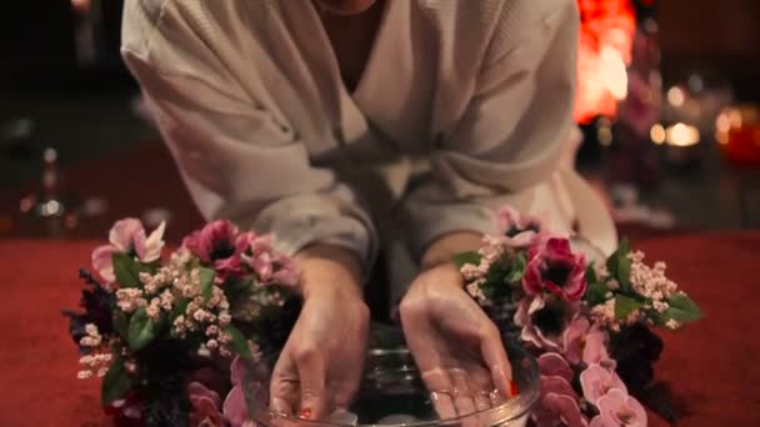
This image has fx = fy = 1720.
By what amount is the surface at (755, 291) deeper than the pink flower seen at (128, 245)? Round it. Tell me briefly. Approximately 0.4 m.
If you stretched a string from the pink flower seen at (128, 245) straight to the surface at (349, 309), how long would it be? Round it. Tell me briefly. approx 0.2 m
In this picture, how far from the camera is the surface at (278, 211)? Round it. Tell me briefly. Maybe 1.9 m.
Depth to the surface at (403, 84), please. Round it. Tell me briefly. About 1.9 m from the camera.
Quick one: depth of the surface at (349, 309)? Round it. Answer in a sentence. It's roughly 1.7 m from the lens.
Q: distance between the surface at (403, 84) and the surface at (278, 211)? Round it. Tell me briefly. About 0.2 m.
